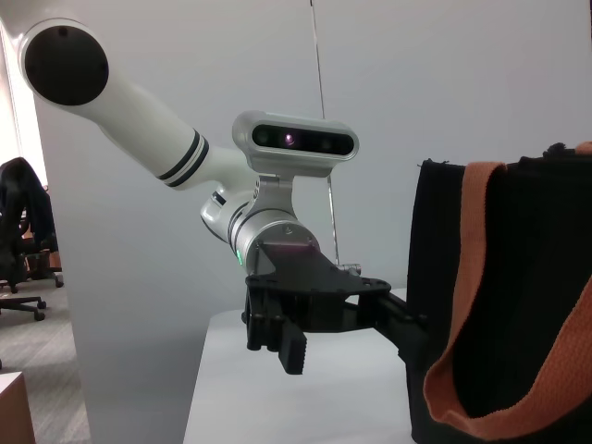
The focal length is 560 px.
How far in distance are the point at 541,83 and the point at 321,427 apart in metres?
0.629

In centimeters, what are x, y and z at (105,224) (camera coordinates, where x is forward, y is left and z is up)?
(79.0, 27.5, -0.1)

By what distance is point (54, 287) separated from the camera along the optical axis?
4.374 m

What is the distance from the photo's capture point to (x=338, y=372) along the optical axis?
542 millimetres

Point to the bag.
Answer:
[518, 277]

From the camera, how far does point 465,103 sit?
82.0cm

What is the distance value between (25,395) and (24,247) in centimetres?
294.9

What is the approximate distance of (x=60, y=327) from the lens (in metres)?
3.276

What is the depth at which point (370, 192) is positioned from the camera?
0.821m

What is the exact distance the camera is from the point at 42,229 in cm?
372.3

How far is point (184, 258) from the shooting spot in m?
0.804

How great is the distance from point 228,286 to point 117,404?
0.233m

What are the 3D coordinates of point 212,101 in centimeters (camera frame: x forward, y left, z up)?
(78.5, 12.6, 17.1)

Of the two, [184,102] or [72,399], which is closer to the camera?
[184,102]

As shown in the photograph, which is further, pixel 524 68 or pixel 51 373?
pixel 51 373

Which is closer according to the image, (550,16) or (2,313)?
(550,16)

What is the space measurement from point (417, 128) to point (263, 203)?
17.18 inches

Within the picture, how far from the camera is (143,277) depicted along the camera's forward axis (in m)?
0.802
